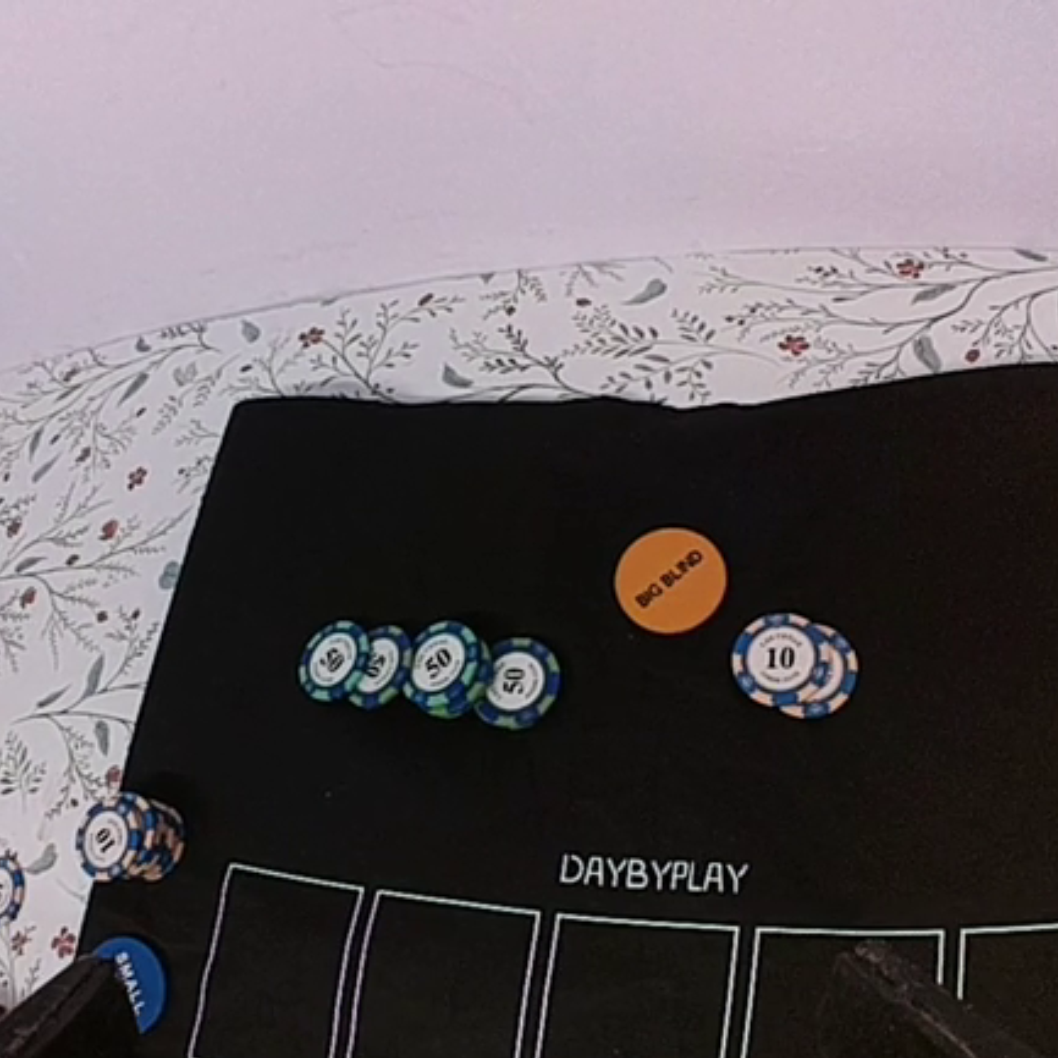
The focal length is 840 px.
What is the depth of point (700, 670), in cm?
32.9
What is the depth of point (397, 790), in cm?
34.9
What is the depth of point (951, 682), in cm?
28.5
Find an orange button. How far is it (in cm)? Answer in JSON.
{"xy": [670, 582], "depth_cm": 35.0}
